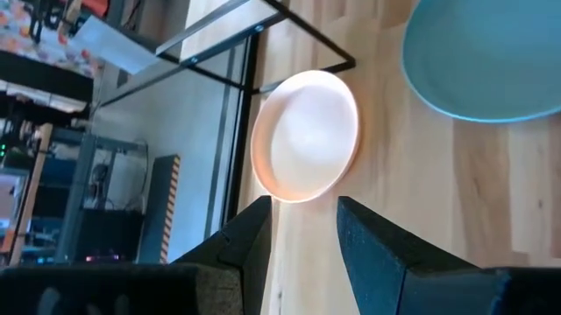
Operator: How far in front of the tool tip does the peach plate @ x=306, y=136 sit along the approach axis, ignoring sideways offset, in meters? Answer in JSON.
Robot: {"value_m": 0.303}
